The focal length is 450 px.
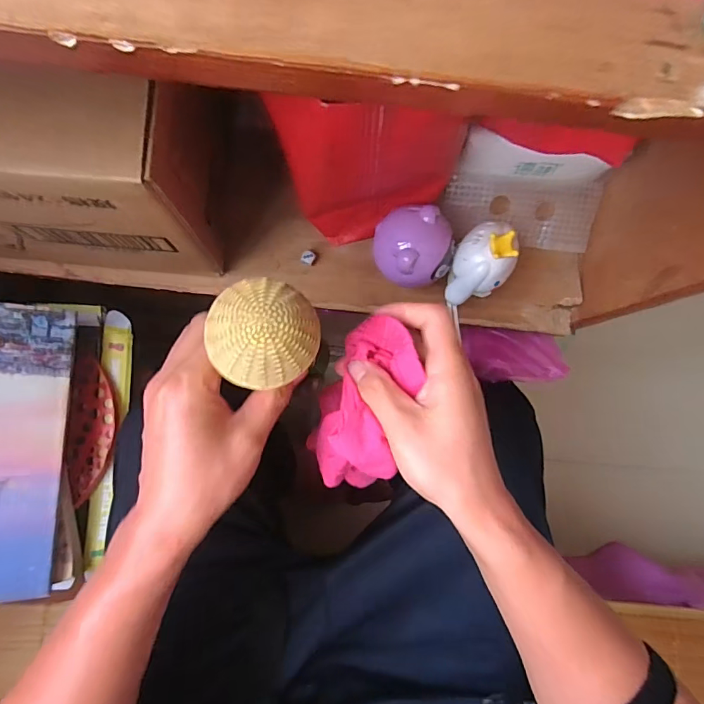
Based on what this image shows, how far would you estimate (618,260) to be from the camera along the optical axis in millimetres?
402

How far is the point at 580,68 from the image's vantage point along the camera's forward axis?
14.3 centimetres

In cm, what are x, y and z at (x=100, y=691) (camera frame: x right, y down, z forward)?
(-14.4, 19.5, 24.5)

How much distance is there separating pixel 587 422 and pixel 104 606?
1.489 m

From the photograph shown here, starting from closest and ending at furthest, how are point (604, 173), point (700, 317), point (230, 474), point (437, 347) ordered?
point (230, 474) → point (437, 347) → point (604, 173) → point (700, 317)

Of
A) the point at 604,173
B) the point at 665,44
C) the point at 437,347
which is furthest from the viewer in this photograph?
the point at 604,173

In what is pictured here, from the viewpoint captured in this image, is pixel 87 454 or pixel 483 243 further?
pixel 87 454

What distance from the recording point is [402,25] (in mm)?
142

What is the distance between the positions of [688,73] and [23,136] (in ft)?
0.977

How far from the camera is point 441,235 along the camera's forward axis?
39.3 centimetres

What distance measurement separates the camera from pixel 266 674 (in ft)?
1.184

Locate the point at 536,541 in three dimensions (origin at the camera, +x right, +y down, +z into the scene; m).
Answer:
(0.117, 0.120, 0.272)

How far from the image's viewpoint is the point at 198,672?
0.337 meters

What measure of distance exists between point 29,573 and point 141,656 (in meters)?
0.191

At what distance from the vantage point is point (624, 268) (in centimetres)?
39.1

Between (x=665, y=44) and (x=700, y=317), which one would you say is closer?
(x=665, y=44)

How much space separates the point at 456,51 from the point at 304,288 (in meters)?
0.311

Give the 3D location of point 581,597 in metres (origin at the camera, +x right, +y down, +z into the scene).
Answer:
(0.146, 0.156, 0.270)

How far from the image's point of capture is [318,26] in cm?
14.1

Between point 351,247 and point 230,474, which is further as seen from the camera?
point 351,247

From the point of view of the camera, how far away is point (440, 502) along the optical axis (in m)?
0.273

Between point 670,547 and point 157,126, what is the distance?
1723mm

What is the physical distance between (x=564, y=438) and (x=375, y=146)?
1.452 metres
